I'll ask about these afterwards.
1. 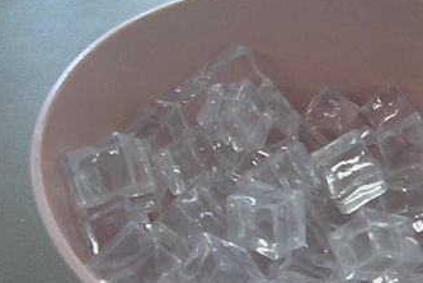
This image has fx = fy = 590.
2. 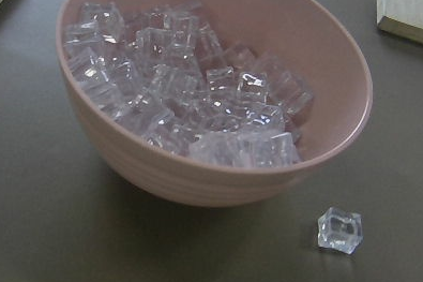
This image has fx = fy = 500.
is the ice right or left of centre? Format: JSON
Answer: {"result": "right"}
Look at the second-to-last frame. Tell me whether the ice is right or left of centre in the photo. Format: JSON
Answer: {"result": "right"}
